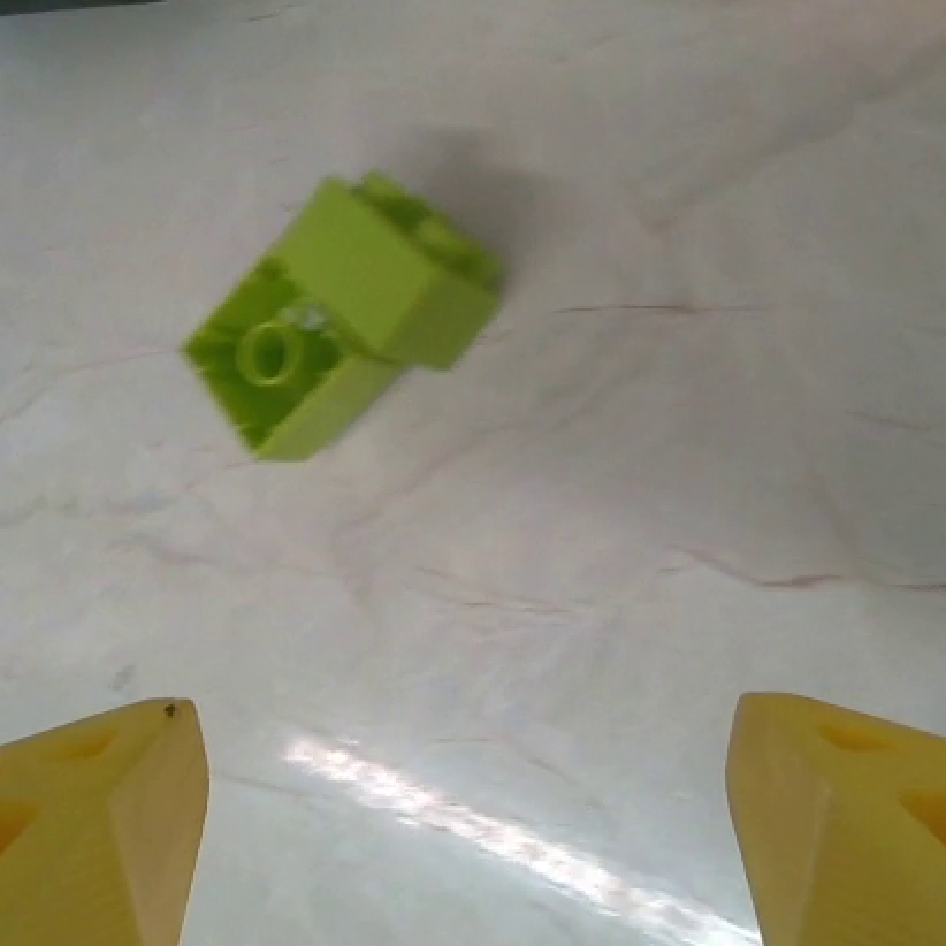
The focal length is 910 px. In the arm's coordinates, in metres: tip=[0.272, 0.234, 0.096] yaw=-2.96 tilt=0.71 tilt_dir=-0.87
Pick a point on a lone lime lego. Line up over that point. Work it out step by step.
Lone lime lego: pixel (332, 316)
Where the gripper would land: (640, 645)
Offset right in the image ≈ -0.048 m
Offset up in the image ≈ 0.063 m
Image right, in the arm's axes = (cos(yaw), sin(yaw)) = (cos(-2.96), sin(-2.96)) = (-0.984, -0.181)
Image up, in the arm's axes = (-sin(yaw), cos(yaw)) = (0.181, -0.984)
Move = offset right × image right + offset up × image up = -0.048 × (-0.984, -0.181) + 0.063 × (0.181, -0.984) = (0.059, -0.053) m
Goal = tip + move = (0.272, 0.234) + (0.059, -0.053) = (0.331, 0.181) m
Length of the move = √(0.059² + (-0.053)²) = 0.079 m
Lined up before the move (within 0.02 m)? 0.079 ≥ 0.02, so no
